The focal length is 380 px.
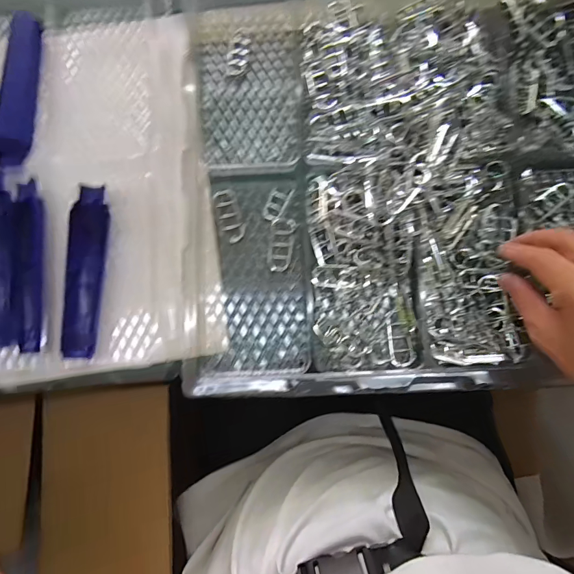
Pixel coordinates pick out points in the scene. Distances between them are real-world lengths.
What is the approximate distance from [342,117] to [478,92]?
0.140 metres

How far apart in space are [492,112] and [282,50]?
229mm

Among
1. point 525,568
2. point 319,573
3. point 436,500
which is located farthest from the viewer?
point 436,500

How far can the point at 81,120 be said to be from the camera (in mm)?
397

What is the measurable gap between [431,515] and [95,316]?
0.351 meters

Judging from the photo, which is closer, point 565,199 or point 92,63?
point 565,199

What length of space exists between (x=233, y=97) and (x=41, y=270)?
0.262m

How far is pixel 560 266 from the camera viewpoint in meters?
0.282

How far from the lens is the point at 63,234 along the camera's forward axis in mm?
372

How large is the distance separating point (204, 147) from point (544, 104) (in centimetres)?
35.4

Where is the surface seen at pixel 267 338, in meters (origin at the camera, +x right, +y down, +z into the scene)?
(-0.019, 0.050, 0.368)

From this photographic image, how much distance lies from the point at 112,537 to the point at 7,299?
317mm

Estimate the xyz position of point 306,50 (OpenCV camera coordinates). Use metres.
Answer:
(0.020, -0.250, 0.405)

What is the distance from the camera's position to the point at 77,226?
0.374 meters

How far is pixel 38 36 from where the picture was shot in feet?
1.365

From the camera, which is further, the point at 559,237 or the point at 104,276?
the point at 104,276

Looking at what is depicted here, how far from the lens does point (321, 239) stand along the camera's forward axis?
1.233 ft

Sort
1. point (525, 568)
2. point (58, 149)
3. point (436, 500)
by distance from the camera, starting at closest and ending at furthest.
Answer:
point (525, 568) → point (436, 500) → point (58, 149)

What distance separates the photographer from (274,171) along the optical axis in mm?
393

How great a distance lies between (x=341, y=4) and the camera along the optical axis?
41.4 cm

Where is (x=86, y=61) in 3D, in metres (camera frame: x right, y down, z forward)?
(-0.217, -0.245, 0.415)

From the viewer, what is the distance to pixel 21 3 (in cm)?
42.1

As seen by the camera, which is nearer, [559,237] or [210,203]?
[559,237]
